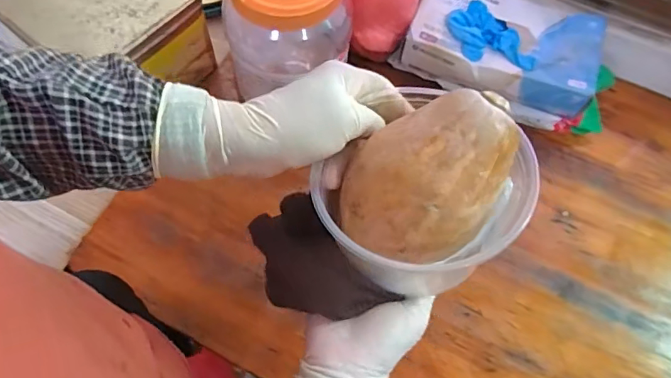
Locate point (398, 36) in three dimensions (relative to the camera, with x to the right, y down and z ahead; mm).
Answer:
(79, -194, 628)

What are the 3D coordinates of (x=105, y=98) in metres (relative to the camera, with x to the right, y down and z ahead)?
(-0.127, -0.050, 0.267)

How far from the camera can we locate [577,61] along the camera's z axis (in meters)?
0.607

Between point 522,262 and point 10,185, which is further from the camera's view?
point 522,262

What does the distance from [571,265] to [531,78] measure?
22.2 cm

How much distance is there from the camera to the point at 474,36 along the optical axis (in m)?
0.611

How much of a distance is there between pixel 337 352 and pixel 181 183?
346 mm

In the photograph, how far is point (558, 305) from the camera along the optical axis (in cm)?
54.9

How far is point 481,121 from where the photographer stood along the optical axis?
28.0 centimetres

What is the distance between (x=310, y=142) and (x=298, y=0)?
24.0cm

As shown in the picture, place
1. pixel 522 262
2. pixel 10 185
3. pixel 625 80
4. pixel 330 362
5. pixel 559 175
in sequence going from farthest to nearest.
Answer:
pixel 625 80
pixel 559 175
pixel 522 262
pixel 330 362
pixel 10 185

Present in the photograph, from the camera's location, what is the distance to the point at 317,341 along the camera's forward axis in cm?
32.9

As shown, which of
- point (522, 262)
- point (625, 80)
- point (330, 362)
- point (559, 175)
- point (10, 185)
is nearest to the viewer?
point (10, 185)

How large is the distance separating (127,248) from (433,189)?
1.351 feet

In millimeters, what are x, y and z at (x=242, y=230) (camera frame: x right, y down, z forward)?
(-110, 49, 571)

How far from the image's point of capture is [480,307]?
0.538 m

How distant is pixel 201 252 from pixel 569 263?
16.52 inches

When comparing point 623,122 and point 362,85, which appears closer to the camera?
point 362,85

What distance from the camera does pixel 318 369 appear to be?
318 millimetres

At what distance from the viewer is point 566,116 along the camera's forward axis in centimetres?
60.8

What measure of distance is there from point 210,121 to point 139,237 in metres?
0.335

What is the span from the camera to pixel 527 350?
0.526m

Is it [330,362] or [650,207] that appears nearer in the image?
[330,362]
